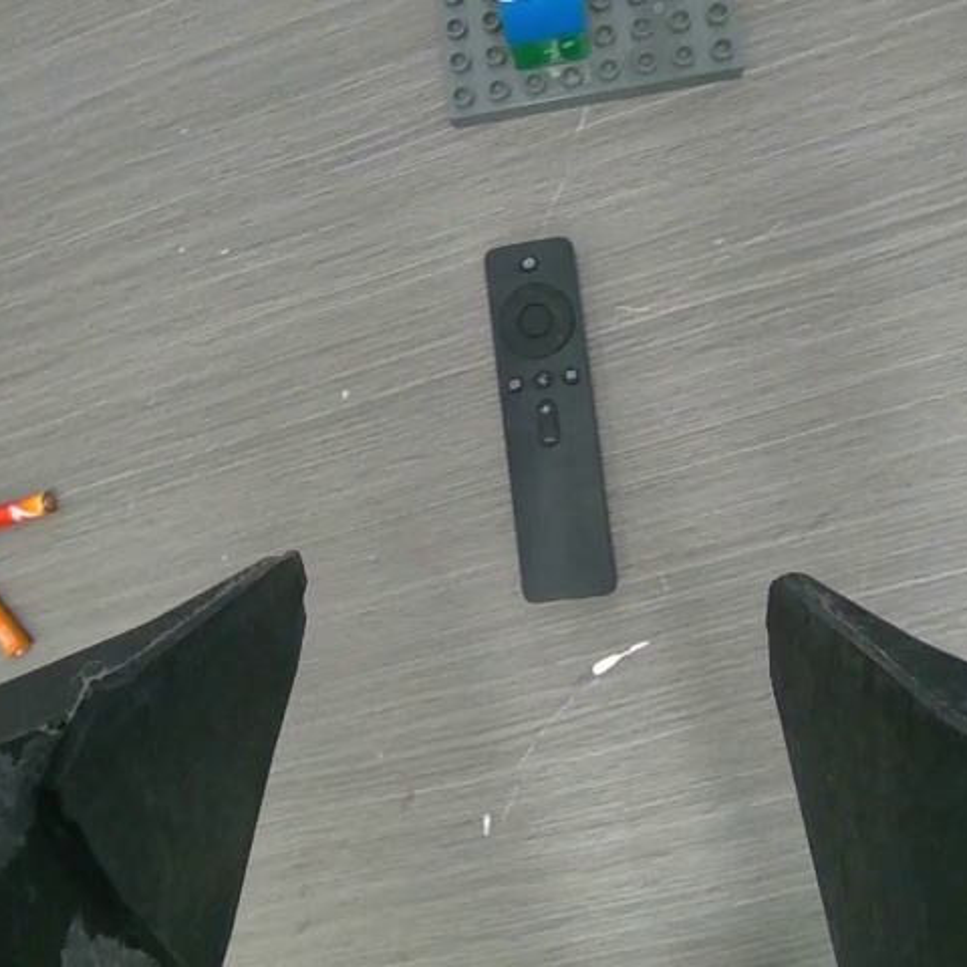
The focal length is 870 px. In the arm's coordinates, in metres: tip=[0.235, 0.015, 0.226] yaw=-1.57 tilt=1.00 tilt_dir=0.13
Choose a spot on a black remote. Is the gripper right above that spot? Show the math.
Black remote: at (536, 581)
Going straight down, the gripper lands at: (640, 581)
Gap right in the image ≈ -0.042 m
Gap up in the image ≈ 0.000 m
Image right, in the arm's axes = (cos(yaw), sin(yaw)) = (cos(-1.57), sin(-1.57)) = (0.001, -1.000)
Image up, in the arm's axes = (-sin(yaw), cos(yaw)) = (1.000, 0.001)
Move = gap right × image right + gap up × image up = -0.042 × (0.001, -1.000) + 0.000 × (1.000, 0.001) = (0.000, 0.042) m
Goal = tip + move = (0.235, 0.015) + (0.000, 0.042) = (0.235, 0.057) m
Distance to move = √(0.000² + 0.042²) = 0.042 m
Lined up (within 0.02 m)? 0.042 ≥ 0.02, so no
